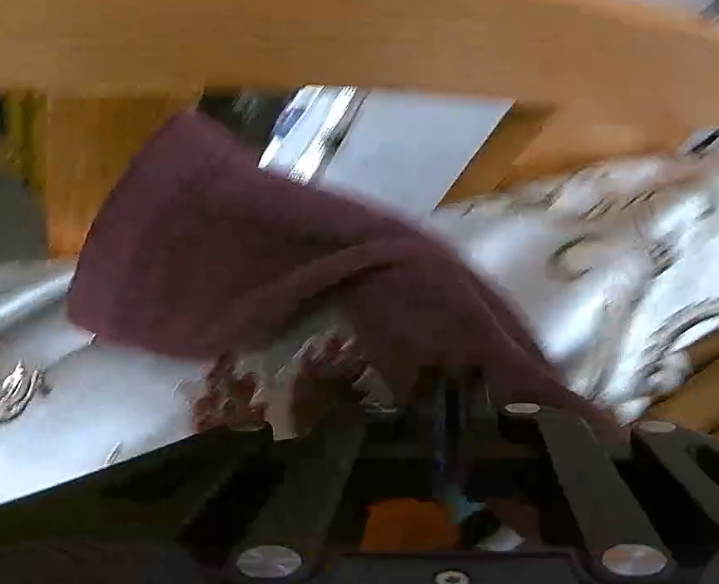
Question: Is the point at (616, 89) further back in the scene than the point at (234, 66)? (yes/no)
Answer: Yes

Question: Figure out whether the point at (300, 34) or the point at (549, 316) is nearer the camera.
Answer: The point at (300, 34)

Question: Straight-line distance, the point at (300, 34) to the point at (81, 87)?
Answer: Approx. 6.6 centimetres

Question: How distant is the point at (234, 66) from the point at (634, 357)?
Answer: Approx. 16.8 centimetres

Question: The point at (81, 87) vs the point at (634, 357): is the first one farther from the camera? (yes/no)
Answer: No

